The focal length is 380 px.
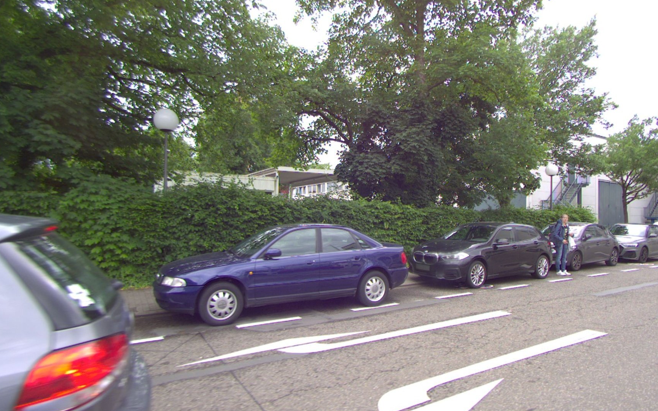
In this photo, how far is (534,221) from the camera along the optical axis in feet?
50.7

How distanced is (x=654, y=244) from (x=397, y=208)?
36.1 ft

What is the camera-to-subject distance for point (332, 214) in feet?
35.3

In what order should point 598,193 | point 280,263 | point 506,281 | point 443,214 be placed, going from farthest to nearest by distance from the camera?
point 598,193, point 443,214, point 506,281, point 280,263

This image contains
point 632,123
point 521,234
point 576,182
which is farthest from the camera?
point 576,182

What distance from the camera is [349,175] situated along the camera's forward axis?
12885 millimetres

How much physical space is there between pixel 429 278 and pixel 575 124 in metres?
15.5

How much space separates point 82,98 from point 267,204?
4445mm

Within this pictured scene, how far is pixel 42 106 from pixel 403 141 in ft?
29.2

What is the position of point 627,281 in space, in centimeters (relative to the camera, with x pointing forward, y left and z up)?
(869, -709, -174)

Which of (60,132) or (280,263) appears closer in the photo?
(280,263)

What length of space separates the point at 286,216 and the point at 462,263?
447 cm

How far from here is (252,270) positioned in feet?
18.5

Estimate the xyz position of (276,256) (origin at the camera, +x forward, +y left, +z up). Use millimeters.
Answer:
(5872, 813, -756)

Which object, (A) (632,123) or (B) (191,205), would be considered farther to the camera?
(A) (632,123)

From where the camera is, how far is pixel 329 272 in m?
6.17

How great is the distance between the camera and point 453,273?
27.6 feet

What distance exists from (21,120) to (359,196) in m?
8.43

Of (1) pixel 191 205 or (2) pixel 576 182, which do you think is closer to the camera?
(1) pixel 191 205

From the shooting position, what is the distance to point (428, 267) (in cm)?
857

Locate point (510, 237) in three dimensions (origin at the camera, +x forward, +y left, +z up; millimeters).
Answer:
(9388, -4602, -779)

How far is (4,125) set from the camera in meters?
7.20

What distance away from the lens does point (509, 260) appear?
908 centimetres
